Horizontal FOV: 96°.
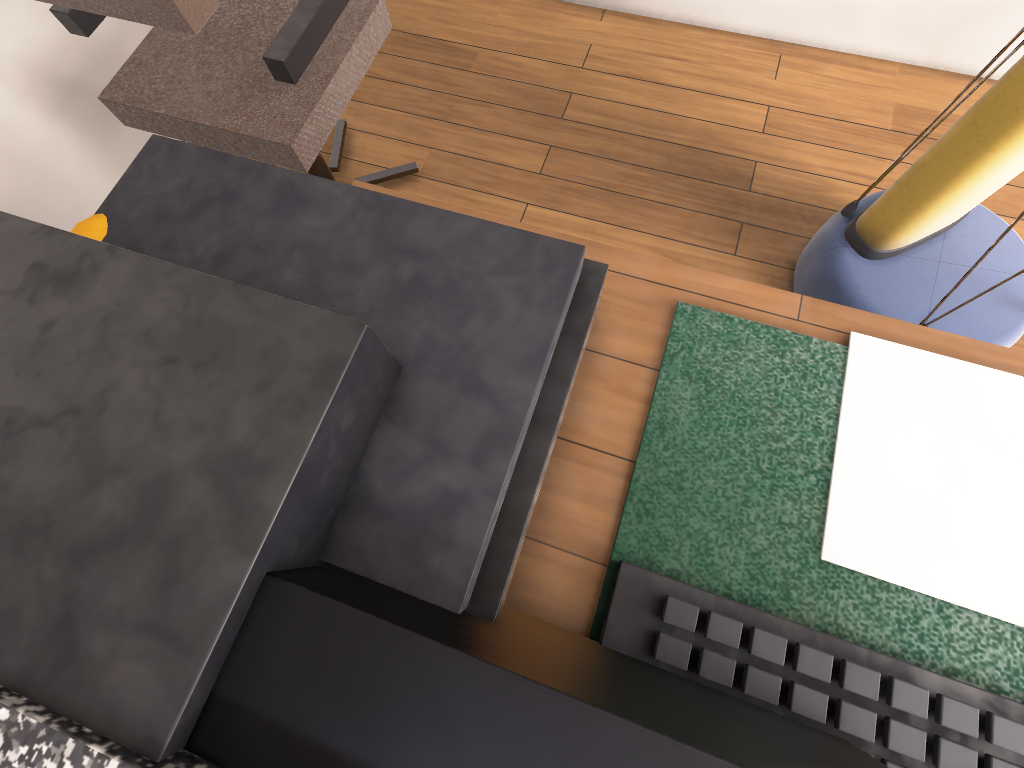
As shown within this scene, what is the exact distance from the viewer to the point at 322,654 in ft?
0.92

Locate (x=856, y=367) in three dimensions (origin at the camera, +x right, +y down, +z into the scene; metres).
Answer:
(0.415, -0.020, 0.560)

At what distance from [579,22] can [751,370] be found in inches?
74.93

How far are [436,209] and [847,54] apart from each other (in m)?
2.10

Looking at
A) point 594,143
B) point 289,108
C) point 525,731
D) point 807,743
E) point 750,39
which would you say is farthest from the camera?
point 750,39

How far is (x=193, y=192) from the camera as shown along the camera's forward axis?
1.604 feet

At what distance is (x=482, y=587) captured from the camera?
1.312 feet

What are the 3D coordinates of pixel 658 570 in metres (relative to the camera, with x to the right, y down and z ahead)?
(0.158, 0.201, 0.502)

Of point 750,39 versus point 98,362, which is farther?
point 750,39

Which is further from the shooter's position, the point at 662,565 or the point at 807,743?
the point at 662,565

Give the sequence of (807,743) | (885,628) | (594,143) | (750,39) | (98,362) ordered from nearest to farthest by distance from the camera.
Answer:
1. (98,362)
2. (807,743)
3. (885,628)
4. (594,143)
5. (750,39)

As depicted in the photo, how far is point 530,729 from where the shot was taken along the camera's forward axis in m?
0.26

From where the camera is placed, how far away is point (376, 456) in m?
0.39

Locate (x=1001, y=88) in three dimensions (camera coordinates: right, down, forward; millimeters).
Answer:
(882, -533, 839)

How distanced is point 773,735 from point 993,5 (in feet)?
7.47

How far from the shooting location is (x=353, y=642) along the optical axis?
28.3cm

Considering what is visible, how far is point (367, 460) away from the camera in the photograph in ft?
1.28

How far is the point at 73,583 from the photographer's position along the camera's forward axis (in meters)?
0.28

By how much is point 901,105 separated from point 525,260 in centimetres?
199.9

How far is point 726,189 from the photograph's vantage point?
1.56m

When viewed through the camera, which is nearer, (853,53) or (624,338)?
(624,338)

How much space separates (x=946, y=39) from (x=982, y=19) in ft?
0.29

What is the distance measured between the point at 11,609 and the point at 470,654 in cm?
27.7
